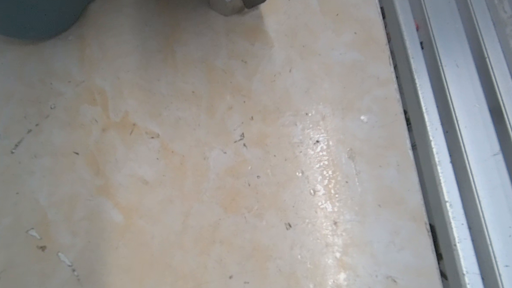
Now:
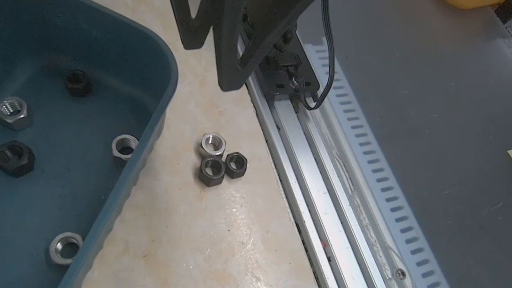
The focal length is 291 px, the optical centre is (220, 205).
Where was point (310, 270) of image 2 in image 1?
[385, 46]
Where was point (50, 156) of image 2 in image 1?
out of view
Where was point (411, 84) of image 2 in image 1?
out of view
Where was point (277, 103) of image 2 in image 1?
out of view
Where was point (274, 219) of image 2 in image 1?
out of view
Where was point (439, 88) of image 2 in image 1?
out of view
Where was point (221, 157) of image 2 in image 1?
out of view
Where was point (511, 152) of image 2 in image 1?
out of view
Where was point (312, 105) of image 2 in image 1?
out of view
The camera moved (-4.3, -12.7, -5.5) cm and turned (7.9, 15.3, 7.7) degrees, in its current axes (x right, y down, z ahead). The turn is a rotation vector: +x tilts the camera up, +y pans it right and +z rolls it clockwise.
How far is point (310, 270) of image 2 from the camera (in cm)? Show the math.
Match in image 1: (385, 46)
Lens distortion: small, but non-square pixels can throw off triangulation
Depth ~ 26.2 cm
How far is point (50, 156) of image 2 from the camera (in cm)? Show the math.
Match in image 1: out of view, so can't triangulate
Depth ~ 24.7 cm
